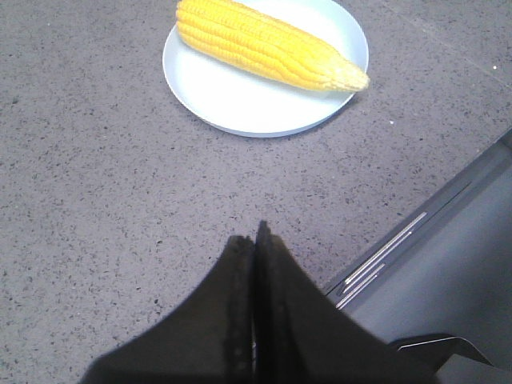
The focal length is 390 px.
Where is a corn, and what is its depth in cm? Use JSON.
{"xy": [225, 30], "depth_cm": 33.4}
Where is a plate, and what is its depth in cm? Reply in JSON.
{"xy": [242, 103], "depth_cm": 34.6}
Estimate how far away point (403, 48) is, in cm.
37.8
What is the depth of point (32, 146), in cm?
33.6
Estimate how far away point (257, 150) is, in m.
0.33
